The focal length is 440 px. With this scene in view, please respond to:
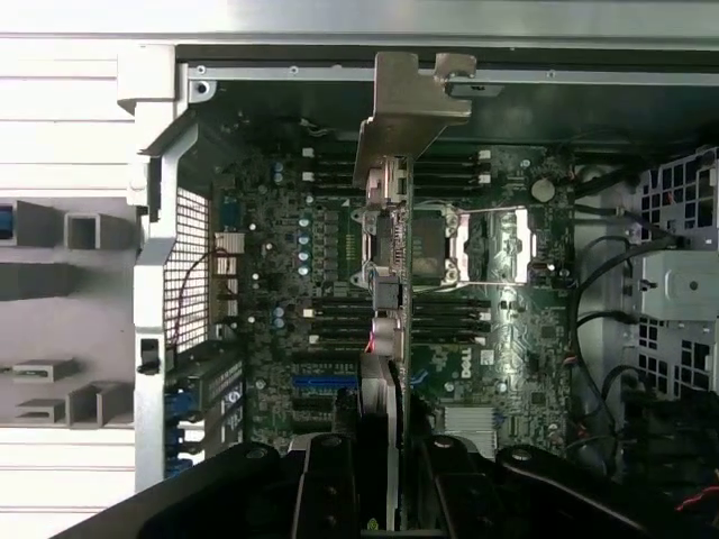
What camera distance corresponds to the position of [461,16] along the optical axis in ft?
1.301

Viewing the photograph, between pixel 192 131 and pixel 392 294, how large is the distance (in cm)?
17.4

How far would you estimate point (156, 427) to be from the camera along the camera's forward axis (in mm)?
237

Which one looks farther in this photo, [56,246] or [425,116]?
[56,246]

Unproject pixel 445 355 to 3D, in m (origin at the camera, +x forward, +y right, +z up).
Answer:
(0.385, 0.076, -0.070)

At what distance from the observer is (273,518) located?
0.094 m

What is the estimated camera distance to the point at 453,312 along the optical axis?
38.2 centimetres

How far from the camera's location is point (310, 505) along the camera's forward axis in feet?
0.254

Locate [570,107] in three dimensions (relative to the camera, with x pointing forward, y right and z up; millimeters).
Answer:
(282, 136, 108)

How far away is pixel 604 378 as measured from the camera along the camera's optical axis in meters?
0.368

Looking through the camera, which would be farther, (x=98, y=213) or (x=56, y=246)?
(x=56, y=246)

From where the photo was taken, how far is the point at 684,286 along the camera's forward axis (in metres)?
0.302

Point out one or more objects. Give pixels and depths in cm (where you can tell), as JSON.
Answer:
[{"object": "silver metal bracket", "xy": [404, 101], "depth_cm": 10.7}, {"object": "green motherboard", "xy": [528, 326], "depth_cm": 38.3}, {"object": "gpu", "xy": [388, 292]}]

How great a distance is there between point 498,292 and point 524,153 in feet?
0.402

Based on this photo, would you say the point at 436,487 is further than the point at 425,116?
No

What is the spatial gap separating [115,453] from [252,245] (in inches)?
9.32

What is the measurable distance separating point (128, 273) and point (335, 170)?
21.1 centimetres

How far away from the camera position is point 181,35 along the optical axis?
1.311ft
